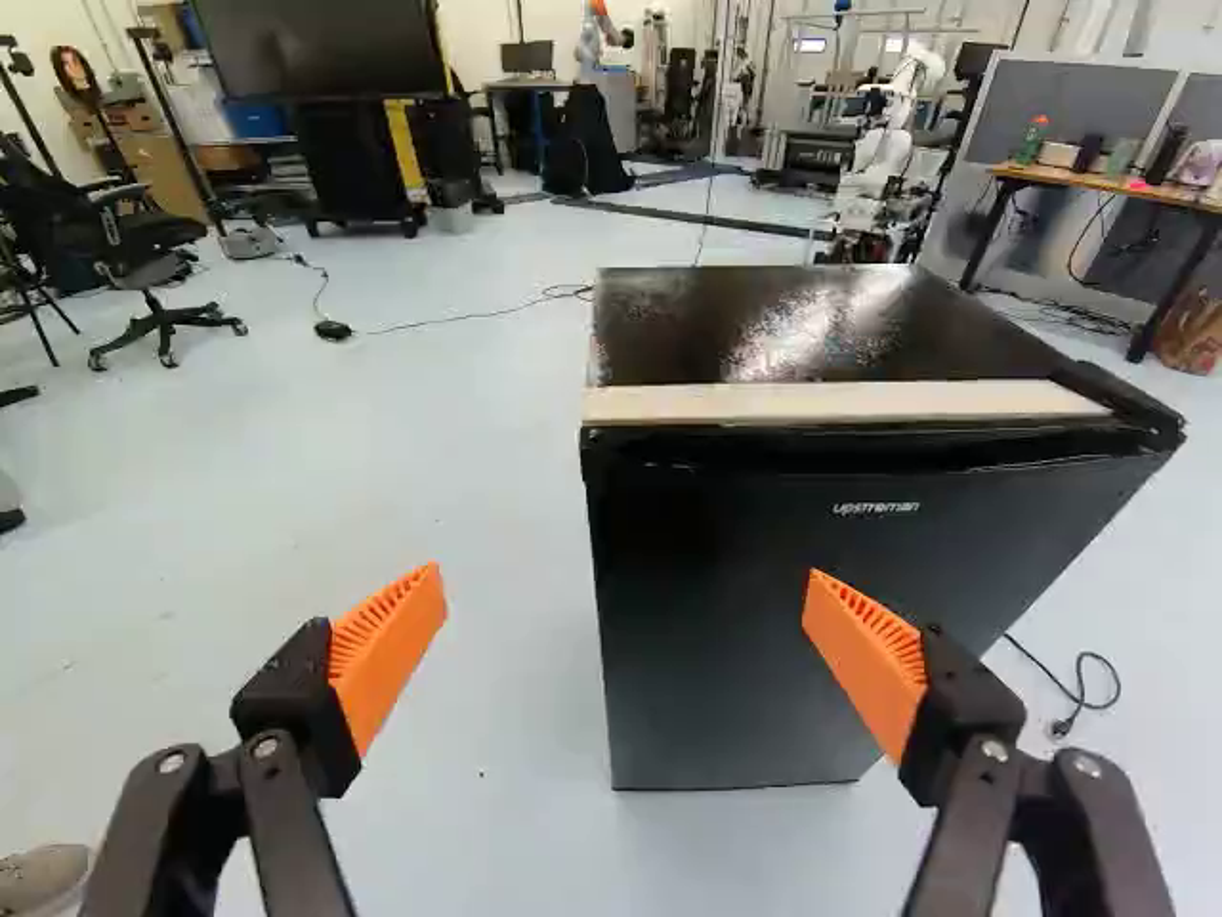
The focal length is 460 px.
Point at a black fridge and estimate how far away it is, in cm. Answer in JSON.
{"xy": [821, 316], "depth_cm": 52.1}
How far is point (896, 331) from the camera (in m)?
0.494
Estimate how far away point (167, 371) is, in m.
2.092
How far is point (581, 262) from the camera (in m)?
3.359
